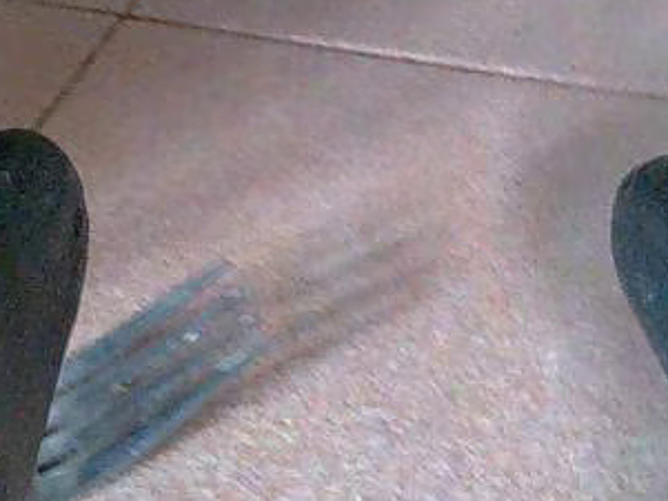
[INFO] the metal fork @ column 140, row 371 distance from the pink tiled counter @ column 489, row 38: 12.4 centimetres
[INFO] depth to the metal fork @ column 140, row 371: 15.0 centimetres
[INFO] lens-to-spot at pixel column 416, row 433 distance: 14.4 centimetres
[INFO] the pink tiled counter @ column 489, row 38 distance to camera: 22.1 centimetres
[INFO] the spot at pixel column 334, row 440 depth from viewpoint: 14.3 centimetres
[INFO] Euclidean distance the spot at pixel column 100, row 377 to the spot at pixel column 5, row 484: 7.3 centimetres
